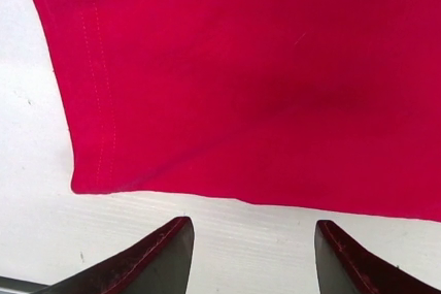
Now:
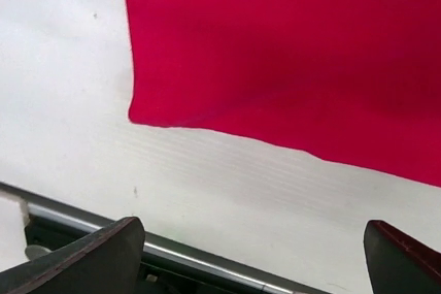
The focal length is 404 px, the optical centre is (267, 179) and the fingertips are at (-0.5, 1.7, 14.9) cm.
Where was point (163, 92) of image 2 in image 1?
[100, 161]
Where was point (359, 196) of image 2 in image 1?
[286, 233]
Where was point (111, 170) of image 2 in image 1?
[57, 239]
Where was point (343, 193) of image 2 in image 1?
[272, 232]
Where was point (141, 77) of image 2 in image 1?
[80, 149]
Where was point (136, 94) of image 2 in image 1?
[77, 165]
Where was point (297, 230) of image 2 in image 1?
[239, 272]
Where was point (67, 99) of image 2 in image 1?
[8, 178]
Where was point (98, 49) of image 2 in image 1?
[35, 130]
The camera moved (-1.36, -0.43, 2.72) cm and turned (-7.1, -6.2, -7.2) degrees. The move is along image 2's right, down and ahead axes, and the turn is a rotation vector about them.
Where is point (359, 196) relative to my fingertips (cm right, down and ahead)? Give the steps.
Match in image 1: (286, 233)
Lens distortion: small
Without the rotation = (286, 233) rotated by (7.1, 6.2, 7.2) degrees = (326, 188)
Shift in x = 326 − 359 = -33 px
Pixels from centre = 326 − 267 = 59 px
Depth = (focal length × move right − pixels from centre × move ahead) / shift = (404 × (-1.36) − 59 × 2.72) / (-33) = (-549.44 − 160.48) / (-33) = -709.92 / (-33) = 21.5 cm
Right of the camera = (x − centre x) × depth / focal length = (359 − 267) × 21.5 / 404 = 4.9 cm
Down from the camera = (y − centre y) × depth / focal length = (196 − 179) × 21.5 / 404 = 0.9 cm
From the fingertips = (right, down, depth) − fingertips = (4.9, 0.9, 21.5) − (-0.5, 1.7, 14.9) = (5.4, -0.8, 6.6) cm
If I closed now, would that point be between the fingertips? no
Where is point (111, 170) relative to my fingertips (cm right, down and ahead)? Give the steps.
Match in image 1: (57, 239)
Lens distortion: small
Without the rotation = (57, 239) rotated by (7.1, 6.2, 7.2) degrees = (108, 164)
Shift in y = 164 − 170 = -6 px, too small to triangulate
Depth ≈ 24.7 cm
Right of the camera = (x − centre x) × depth / focal length = (111 − 267) × 24.7 / 404 = -9.5 cm
Down from the camera = (y − centre y) × depth / focal length = (170 − 179) × 24.7 / 404 = -0.6 cm
From the fingertips = (right, down, depth) − fingertips = (-9.5, -0.6, 24.7) − (-0.5, 1.7, 14.9) = (-9.0, -2.3, 9.8) cm
If I closed now, would that point be between the fingertips? no
